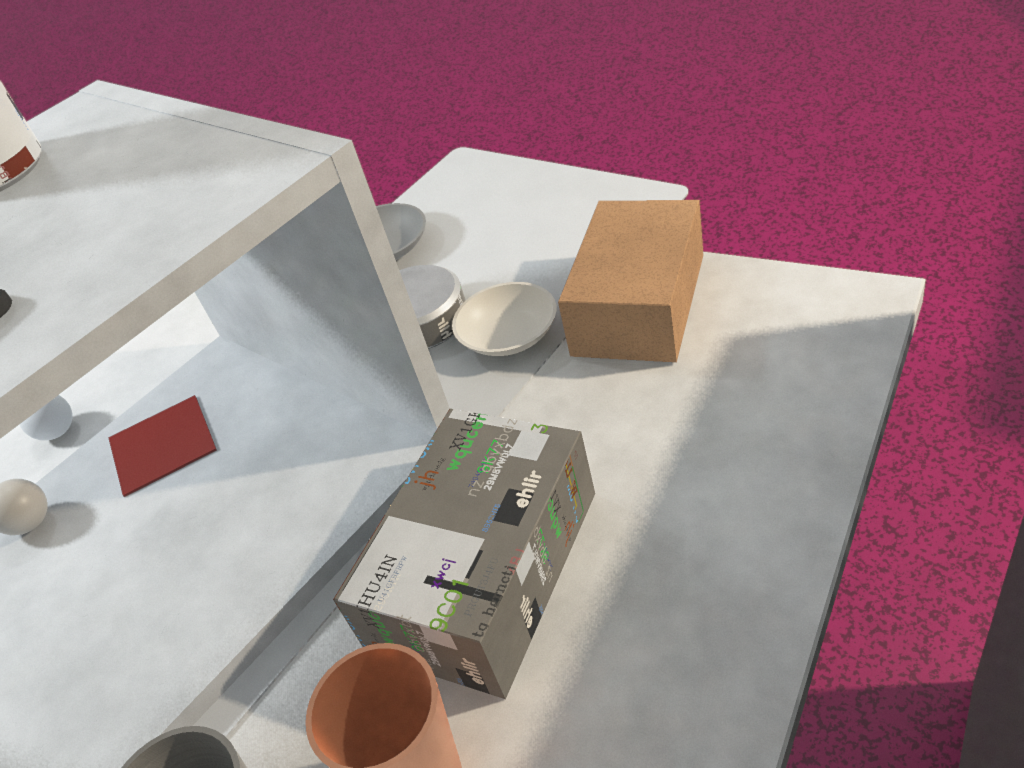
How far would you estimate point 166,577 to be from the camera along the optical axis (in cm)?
62.7

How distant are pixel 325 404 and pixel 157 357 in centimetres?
23.0

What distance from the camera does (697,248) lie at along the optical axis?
29.69 inches

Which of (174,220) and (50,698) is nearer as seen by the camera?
(174,220)

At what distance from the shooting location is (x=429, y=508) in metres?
0.559

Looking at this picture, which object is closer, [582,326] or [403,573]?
[403,573]

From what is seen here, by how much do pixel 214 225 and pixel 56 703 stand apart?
0.332 meters

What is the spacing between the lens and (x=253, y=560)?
24.49 inches

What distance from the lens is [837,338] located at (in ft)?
2.245

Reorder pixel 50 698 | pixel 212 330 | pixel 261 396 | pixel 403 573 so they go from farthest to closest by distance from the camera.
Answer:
pixel 212 330, pixel 261 396, pixel 50 698, pixel 403 573

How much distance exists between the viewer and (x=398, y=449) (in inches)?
26.38

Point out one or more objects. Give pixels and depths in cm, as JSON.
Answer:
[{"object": "ball", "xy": [21, 506], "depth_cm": 66.4}]

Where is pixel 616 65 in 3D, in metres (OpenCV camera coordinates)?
(0.285, -0.868, 2.438)

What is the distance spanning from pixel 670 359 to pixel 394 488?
0.235 meters

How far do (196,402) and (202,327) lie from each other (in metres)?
0.140

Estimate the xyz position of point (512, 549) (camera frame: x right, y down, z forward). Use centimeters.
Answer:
(0.0, 9.7, 52.4)

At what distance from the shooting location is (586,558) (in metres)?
0.589

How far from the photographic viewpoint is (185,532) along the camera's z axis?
0.655m
